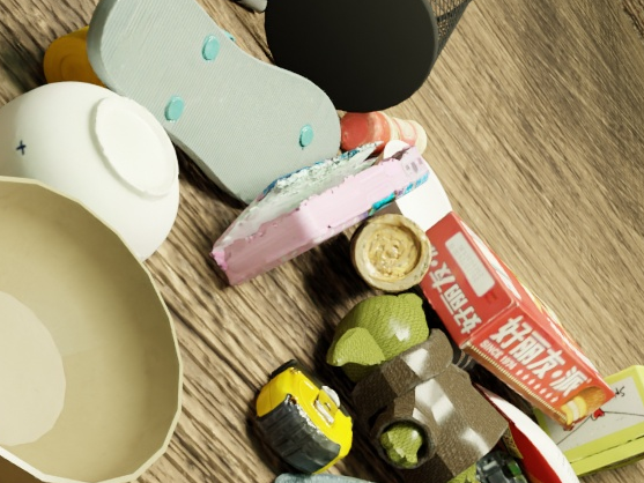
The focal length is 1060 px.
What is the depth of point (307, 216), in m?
0.74
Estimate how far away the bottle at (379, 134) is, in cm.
96.1
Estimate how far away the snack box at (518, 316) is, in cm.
91.9
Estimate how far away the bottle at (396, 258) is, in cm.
79.5
